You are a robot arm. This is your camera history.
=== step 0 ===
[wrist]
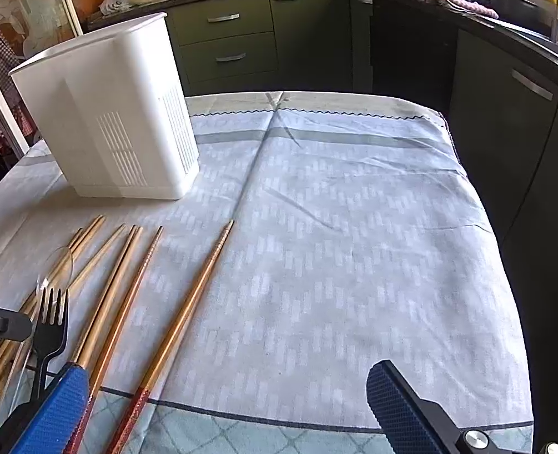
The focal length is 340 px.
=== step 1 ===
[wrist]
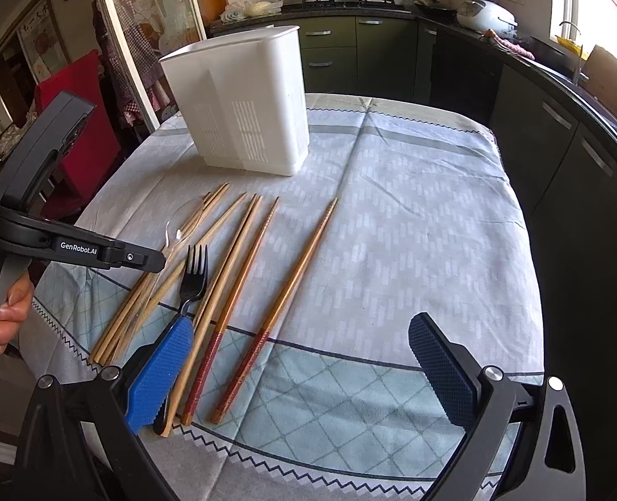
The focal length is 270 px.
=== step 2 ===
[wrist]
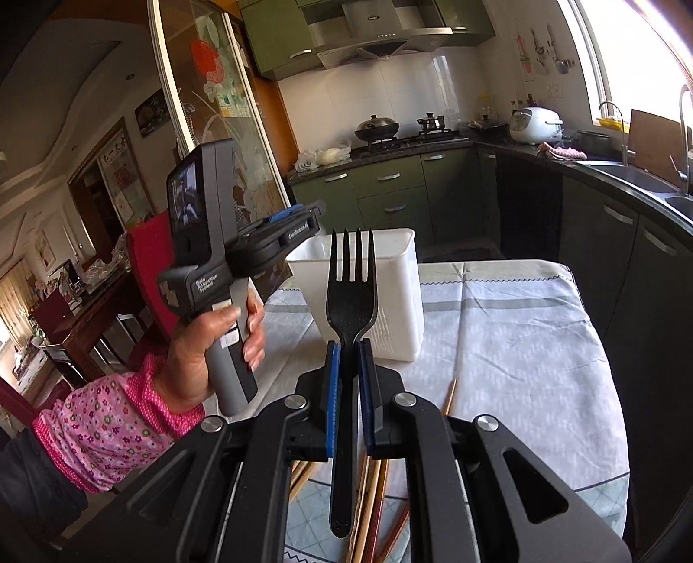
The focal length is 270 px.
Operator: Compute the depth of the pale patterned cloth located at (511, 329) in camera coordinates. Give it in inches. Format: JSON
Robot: {"answer_in": 12.4}
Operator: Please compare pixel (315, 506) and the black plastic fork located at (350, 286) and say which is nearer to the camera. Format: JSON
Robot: {"answer": "black plastic fork located at (350, 286)"}
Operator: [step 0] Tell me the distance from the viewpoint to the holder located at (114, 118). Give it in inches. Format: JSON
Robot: {"answer_in": 9.3}
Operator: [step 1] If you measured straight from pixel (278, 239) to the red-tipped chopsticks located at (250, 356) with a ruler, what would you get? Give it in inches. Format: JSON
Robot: {"answer_in": 4.3}
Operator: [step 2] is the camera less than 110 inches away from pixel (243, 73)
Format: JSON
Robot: {"answer": true}
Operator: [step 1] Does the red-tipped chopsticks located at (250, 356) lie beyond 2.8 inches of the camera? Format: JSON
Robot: {"answer": true}
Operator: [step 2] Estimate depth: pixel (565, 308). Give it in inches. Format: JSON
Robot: {"answer_in": 11.8}
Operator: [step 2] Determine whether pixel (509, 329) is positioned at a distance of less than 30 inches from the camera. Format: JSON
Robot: {"answer": true}
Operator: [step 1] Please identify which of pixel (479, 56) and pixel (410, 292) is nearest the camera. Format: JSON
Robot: {"answer": "pixel (410, 292)"}
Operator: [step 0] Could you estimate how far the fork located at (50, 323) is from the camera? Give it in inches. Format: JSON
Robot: {"answer_in": 7.9}
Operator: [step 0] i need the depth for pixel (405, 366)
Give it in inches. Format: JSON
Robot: {"answer_in": 7.1}
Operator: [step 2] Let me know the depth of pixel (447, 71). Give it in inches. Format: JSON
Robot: {"answer_in": 60.7}
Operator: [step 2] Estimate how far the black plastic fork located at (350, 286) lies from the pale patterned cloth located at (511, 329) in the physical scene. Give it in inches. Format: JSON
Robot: {"answer_in": 11.4}
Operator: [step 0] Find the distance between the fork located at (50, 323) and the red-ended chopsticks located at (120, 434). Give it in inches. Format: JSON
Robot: {"answer_in": 4.2}
